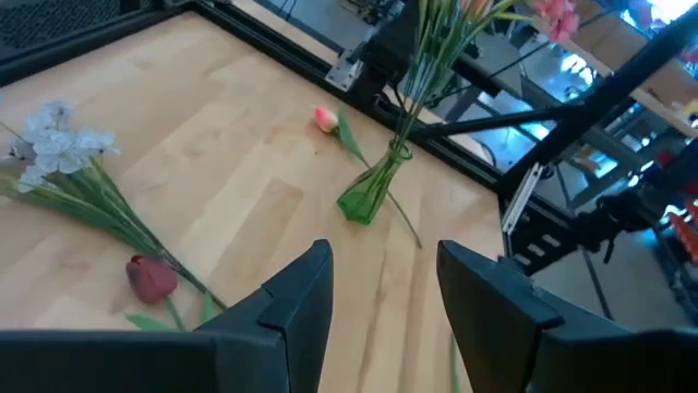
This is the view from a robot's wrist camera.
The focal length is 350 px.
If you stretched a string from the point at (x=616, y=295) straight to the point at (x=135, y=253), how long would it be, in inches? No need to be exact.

128

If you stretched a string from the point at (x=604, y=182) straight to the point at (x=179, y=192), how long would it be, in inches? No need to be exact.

121

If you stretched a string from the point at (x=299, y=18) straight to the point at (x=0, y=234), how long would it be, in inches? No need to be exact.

101

